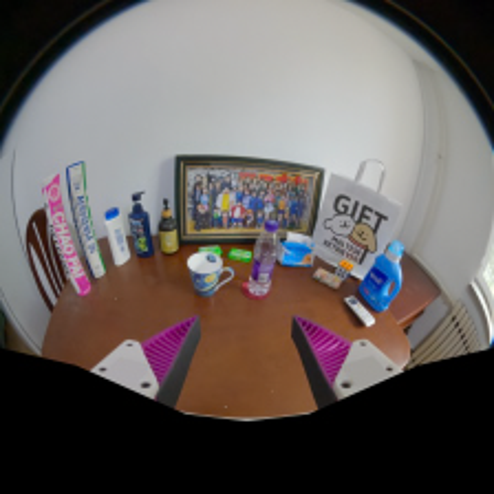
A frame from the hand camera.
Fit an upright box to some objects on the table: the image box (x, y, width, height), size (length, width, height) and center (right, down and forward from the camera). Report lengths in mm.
- white blue mug: [187, 251, 47, 47], [126, 96, 109], [-104, 83, 536] mm

